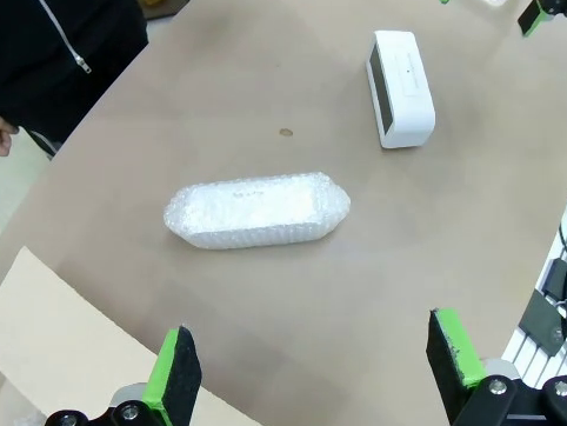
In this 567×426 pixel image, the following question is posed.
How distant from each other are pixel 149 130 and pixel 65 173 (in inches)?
4.94

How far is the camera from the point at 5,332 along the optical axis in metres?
0.340

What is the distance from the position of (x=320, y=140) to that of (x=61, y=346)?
0.360 metres

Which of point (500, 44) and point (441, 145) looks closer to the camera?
point (441, 145)

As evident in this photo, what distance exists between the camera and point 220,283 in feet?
1.500

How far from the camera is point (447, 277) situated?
453mm

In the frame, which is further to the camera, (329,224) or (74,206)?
(74,206)

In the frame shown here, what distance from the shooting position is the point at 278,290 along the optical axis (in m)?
0.454

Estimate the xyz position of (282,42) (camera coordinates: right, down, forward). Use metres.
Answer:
(-0.001, -0.227, 0.539)

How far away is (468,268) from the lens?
0.454 meters

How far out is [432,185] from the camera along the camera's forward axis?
48.2 cm

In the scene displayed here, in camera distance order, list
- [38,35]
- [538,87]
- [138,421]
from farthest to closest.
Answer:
[538,87] → [38,35] → [138,421]

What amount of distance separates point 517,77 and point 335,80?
267 mm

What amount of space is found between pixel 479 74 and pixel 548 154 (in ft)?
0.477

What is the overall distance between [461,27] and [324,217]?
1.260 feet

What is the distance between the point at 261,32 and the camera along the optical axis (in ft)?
1.788

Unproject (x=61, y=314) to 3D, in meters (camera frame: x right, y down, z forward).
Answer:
(-0.202, 0.093, 0.345)

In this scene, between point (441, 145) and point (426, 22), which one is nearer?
point (441, 145)

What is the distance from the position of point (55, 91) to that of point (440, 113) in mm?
559

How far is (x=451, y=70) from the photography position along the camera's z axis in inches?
20.64

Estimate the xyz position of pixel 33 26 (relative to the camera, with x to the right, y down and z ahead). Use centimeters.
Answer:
(-33.4, -24.6, 45.9)

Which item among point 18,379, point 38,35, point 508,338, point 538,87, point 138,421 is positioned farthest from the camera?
point 538,87

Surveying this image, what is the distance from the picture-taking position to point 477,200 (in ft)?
1.559
